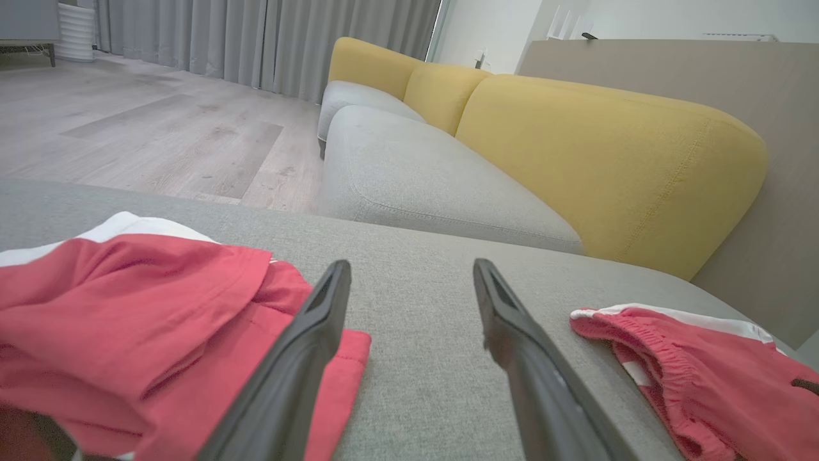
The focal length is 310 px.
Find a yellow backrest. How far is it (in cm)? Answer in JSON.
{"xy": [644, 164], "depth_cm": 66.1}
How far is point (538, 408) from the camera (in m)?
0.062
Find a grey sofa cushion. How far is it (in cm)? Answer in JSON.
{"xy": [407, 180], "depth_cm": 61.8}
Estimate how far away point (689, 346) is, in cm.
20.5
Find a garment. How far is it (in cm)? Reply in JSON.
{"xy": [709, 369], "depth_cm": 20.0}
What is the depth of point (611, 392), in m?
0.219
